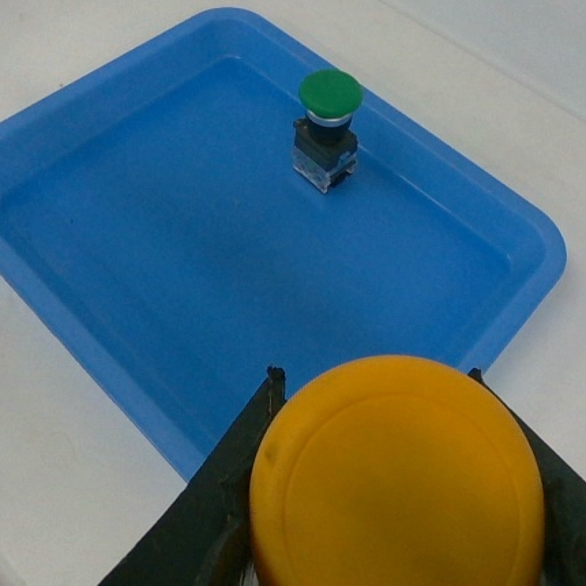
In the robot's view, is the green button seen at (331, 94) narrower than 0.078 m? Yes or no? Yes
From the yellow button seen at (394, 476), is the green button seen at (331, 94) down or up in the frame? Up
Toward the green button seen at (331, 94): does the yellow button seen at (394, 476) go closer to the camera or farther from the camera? Farther
